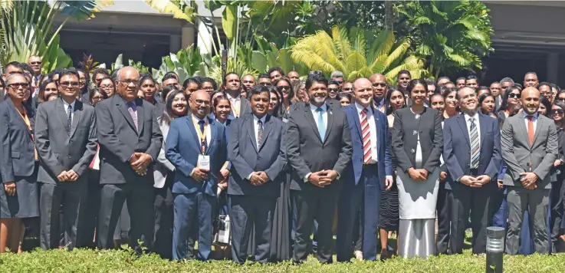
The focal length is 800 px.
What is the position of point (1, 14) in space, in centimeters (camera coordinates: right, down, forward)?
(-634, -276, 1795)

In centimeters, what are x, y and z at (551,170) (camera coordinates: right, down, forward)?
(350, 44, 1035)

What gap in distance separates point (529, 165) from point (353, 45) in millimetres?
10047

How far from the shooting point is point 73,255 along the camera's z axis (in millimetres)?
7601

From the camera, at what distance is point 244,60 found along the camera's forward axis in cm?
2002

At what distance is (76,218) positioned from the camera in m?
9.19

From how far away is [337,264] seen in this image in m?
7.71

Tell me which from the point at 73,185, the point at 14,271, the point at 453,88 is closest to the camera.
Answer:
the point at 14,271

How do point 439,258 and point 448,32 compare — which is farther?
point 448,32

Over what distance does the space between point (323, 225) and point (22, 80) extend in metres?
3.93

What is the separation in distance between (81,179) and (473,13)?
44.9ft

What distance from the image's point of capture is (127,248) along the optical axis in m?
7.82

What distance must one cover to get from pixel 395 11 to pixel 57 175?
46.7 feet

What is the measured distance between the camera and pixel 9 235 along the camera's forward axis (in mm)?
9381

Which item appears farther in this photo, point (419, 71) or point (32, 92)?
point (419, 71)

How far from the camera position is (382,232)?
10430mm

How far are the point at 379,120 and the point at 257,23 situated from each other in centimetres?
1154

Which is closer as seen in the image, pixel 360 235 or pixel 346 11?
pixel 360 235

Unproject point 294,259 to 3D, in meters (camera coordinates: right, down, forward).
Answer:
(0.14, 1.44, 9.34)

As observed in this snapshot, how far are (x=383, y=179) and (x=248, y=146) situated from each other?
1.71 m

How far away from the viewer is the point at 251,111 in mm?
10429

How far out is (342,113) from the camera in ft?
31.0

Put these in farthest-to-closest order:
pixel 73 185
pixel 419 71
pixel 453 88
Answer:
pixel 419 71 → pixel 453 88 → pixel 73 185
